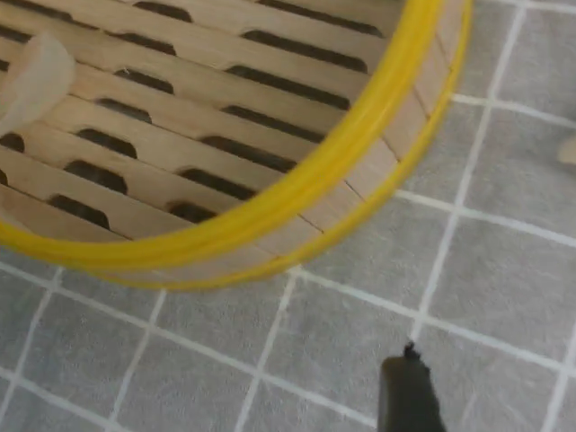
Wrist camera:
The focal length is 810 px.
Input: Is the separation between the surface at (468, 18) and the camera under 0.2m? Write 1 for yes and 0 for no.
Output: 0
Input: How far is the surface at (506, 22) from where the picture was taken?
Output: 31.2cm or so.
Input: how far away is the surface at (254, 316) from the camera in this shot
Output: Roughly 31.3cm from the viewpoint.
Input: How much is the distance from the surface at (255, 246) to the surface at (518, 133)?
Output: 10.5cm or so.
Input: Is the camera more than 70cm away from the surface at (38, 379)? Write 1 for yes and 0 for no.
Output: 0
